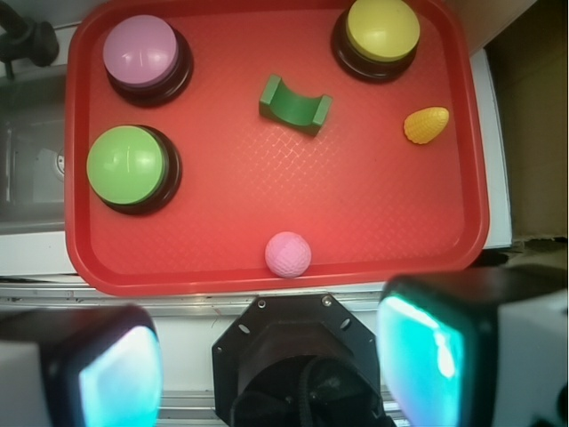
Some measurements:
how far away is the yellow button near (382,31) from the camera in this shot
268 mm or so.

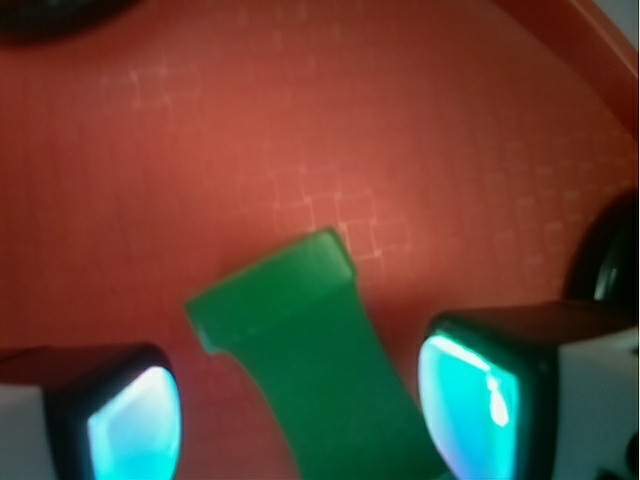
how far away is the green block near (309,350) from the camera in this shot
88 mm or so.

